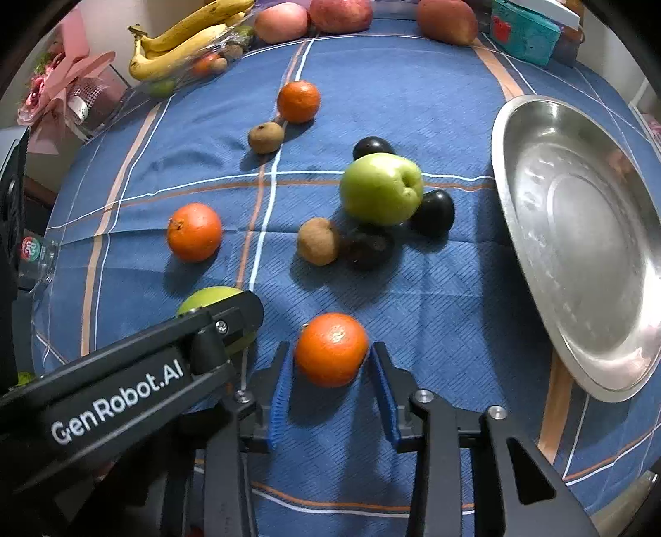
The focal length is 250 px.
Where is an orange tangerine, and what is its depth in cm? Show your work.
Pixel: (330, 349)
Edges: (313, 383), (348, 315)
Span in the image = sqrt((348 - 313)^2 + (383 - 315)^2) = 76 px
True span ≈ 3.5 cm
Depth = focal length * true span / span in the image = 250 * 3.5 / 76 = 11.5 cm
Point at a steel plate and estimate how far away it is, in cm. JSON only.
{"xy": [533, 174], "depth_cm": 12.8}
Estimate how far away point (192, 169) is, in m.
0.183
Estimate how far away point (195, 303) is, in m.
0.120
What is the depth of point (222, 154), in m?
0.178
